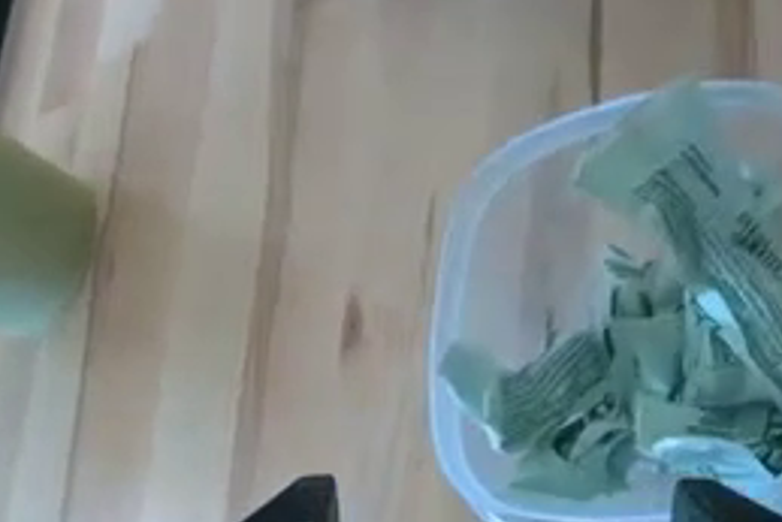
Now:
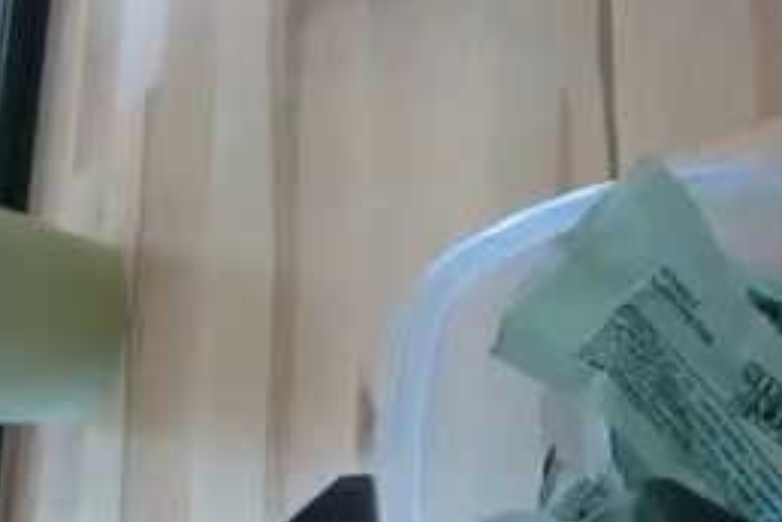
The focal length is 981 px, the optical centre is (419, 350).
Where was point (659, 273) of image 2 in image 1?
[688, 148]
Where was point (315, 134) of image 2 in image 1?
[317, 93]
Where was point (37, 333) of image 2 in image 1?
[15, 246]
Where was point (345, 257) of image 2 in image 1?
[341, 196]
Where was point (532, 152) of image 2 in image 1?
[526, 118]
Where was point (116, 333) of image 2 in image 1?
[83, 259]
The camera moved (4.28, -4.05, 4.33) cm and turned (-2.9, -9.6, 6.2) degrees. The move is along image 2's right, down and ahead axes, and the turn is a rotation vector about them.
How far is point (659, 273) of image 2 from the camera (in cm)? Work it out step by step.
In image 1: (688, 148)
Lens distortion: small
Without the rotation = (688, 148) rotated by (2.9, 9.6, -6.2) degrees = (851, 42)
Parallax in y = 42 − 273 = -231 px
Pixels from centre = 42 − 350 = -308 px
Depth = (focal length × move down − pixels from centre × move ahead) / parallax = (981 × (-4.05) − (-308) × 4.33) / (-231) = (-3973.05 − (-1333.64)) / (-231) = -2639.41 / (-231) = 11.4 cm
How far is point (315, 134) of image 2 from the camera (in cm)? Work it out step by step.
In image 1: (317, 93)
Lens distortion: small
Without the rotation = (317, 93) rotated by (2.9, 9.6, -6.2) degrees = (451, 45)
Parallax in x = 451 − 315 = 136 px
Pixels from centre = 451 − 419 = 32 px
Depth = (focal length × move right − pixels from centre × move ahead) / parallax = (981 × 4.28 − 32 × 4.33) / 136 = (4198.68 − 138.56) / 136 = 4060.12 / 136 = 29.9 cm
